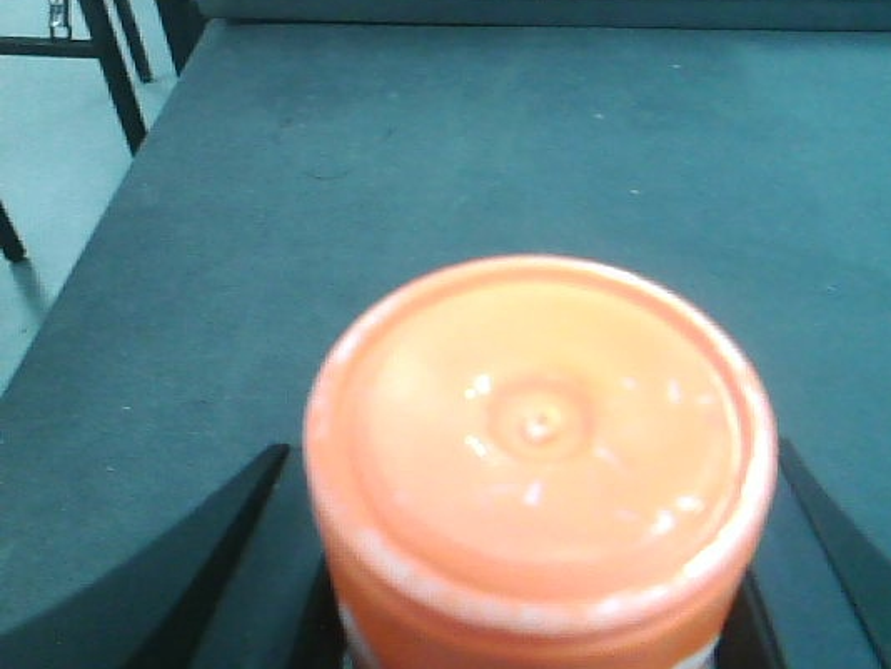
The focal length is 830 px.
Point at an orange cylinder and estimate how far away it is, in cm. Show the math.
Location: (539, 437)
Endpoints: (309, 476), (775, 476)
Span in pixels = 775 − 309 = 466 px
Actual span ≈ 4.8 cm
Depth = focal length × actual span ÷ span in pixels = 830 × 4.8 ÷ 466 = 8.5 cm
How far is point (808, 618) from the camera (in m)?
0.080
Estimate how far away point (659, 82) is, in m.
0.811
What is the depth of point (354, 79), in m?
0.802
